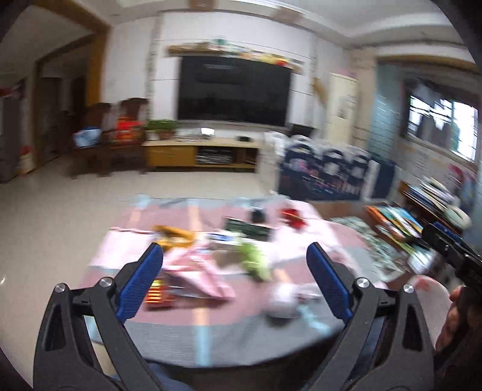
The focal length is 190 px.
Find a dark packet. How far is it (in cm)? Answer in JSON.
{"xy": [247, 229], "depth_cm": 48.7}
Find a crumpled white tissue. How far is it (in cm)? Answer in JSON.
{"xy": [282, 304], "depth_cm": 24.6}
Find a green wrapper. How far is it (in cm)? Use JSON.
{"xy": [256, 262], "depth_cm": 37.6}
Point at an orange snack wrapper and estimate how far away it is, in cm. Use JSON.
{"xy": [173, 235], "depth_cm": 37.4}
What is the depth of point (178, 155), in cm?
218.9
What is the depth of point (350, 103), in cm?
210.7
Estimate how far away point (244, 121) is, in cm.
252.2
